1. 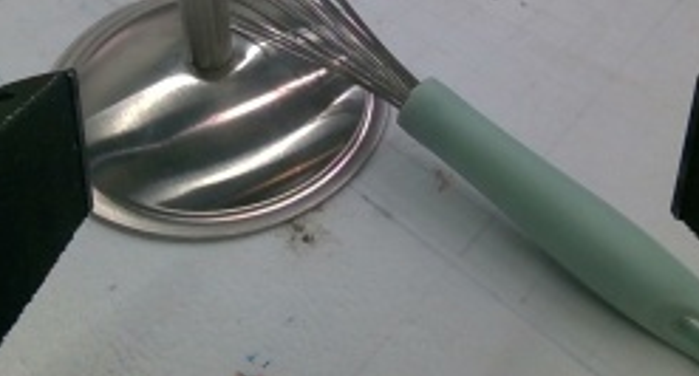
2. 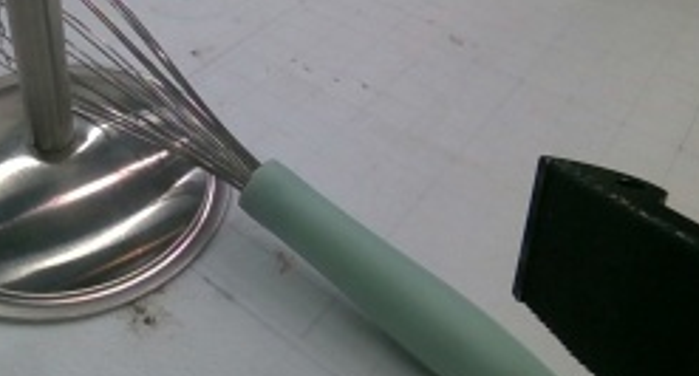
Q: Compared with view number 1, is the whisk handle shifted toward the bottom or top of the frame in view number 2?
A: bottom
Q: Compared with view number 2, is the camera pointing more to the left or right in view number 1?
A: left
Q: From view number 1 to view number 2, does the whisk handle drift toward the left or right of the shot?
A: left
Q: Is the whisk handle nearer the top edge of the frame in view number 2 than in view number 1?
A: no
